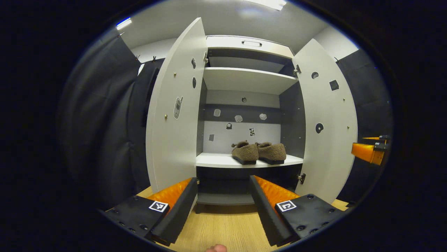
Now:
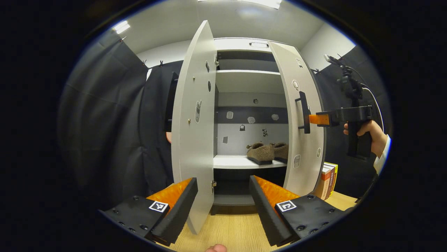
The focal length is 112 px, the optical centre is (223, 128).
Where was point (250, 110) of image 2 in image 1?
[238, 108]
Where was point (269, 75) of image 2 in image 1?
[259, 74]
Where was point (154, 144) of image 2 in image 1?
[141, 140]
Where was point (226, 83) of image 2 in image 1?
[215, 80]
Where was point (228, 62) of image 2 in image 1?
[219, 59]
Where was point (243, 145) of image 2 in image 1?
[229, 144]
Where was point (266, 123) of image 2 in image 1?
[254, 122]
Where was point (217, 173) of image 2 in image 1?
[200, 171]
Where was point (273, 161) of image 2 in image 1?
[257, 162]
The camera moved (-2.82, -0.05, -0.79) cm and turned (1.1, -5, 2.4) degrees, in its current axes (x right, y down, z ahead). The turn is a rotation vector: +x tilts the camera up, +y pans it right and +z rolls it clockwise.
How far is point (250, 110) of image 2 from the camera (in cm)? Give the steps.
Match in image 1: (238, 108)
Lens distortion: small
Corrected for the turn = (238, 108) rotated by (-1.1, 5, -2.4) degrees = (247, 109)
Disparity in x = 247 − 250 = -3 px, too small to triangulate
Depth ≈ 77.8 cm
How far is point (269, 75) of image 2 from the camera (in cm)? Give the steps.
Match in image 1: (259, 74)
Lens distortion: too large to triangulate
Depth ≈ 50.7 cm
